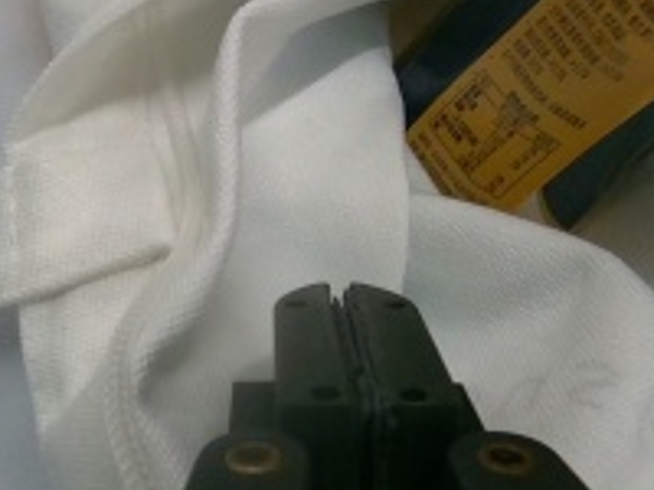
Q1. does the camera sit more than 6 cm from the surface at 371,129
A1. Yes

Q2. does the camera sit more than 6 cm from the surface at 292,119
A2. Yes

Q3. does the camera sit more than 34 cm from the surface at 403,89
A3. No

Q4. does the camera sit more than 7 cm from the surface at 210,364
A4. Yes

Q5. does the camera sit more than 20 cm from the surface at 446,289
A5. No

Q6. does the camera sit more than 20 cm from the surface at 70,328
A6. No

